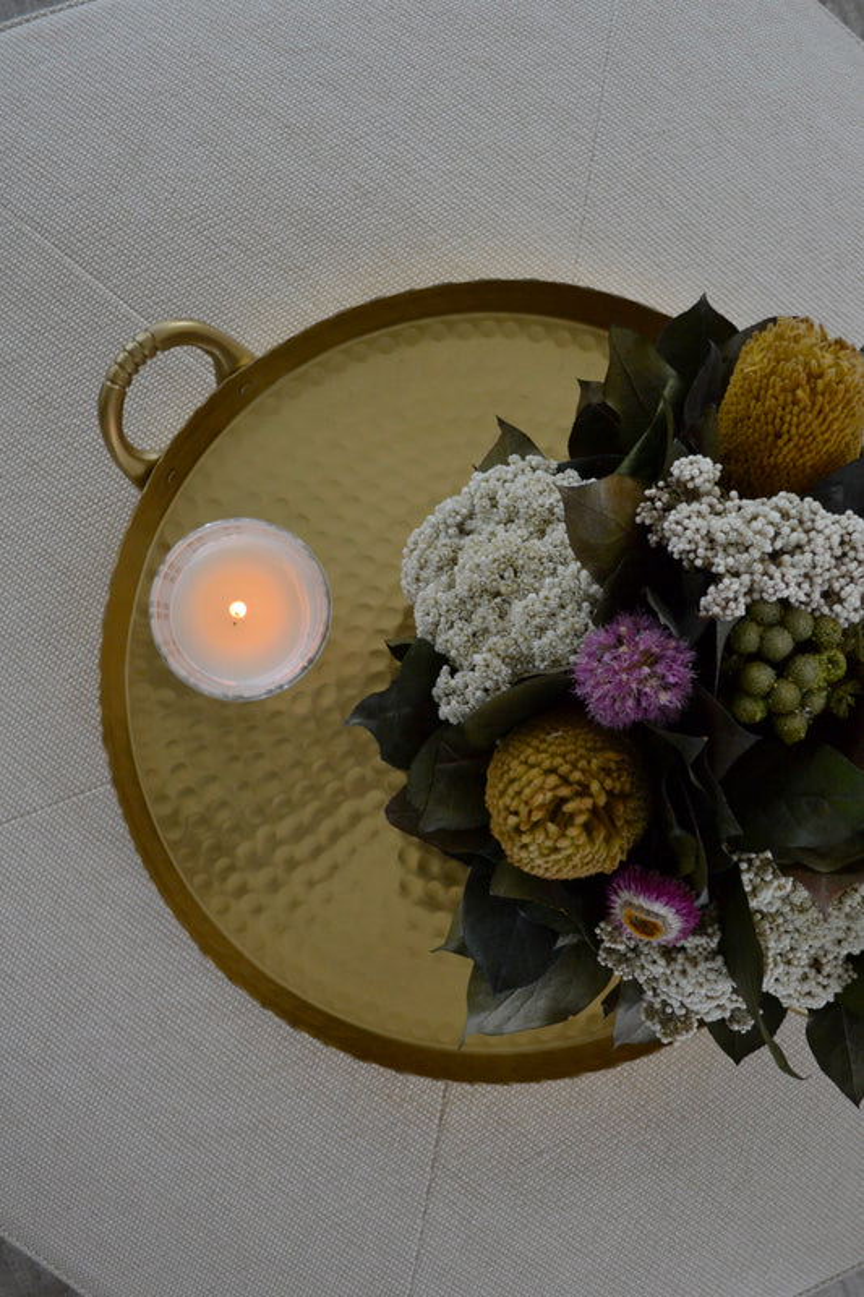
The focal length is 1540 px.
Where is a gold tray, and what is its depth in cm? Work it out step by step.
Pixel: (289, 754)
Opposite edges: (302, 1027), (360, 307)
Size in pixels = √((360 - 302)² + (1027 - 307)²) = 722 px
True size ≈ 36.1 cm
Distance from the camera = focal length · true size / size in pixels = 1540 · 36.1 / 722 = 77.0 cm
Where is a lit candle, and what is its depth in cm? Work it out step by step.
Pixel: (240, 608)
Opposite edges: (177, 675), (302, 542)
Size in pixels = √((302 - 177)² + (675 - 542)²) = 183 px
True size ≈ 8.8 cm
Distance from the camera = focal length · true size / size in pixels = 1540 · 8.8 / 183 = 74.1 cm
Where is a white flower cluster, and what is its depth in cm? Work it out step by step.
Pixel: (496, 582)
Opposite edges: (457, 722), (522, 459)
Size in pixels = √((522 - 457)² + (722 - 459)²) = 271 px
True size ≈ 10.7 cm
Distance from the camera = focal length · true size / size in pixels = 1540 · 10.7 / 271 = 60.8 cm
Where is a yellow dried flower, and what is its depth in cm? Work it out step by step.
Pixel: (566, 796)
Opposite edges: (529, 720), (603, 873)
Size in pixels = √((603 - 529)² + (873 - 720)²) = 170 px
True size ≈ 6.1 cm
Distance from the camera = focal length · true size / size in pixels = 1540 · 6.1 / 170 = 55.3 cm
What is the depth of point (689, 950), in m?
0.58
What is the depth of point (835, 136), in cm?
84.0
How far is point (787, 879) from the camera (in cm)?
56.9
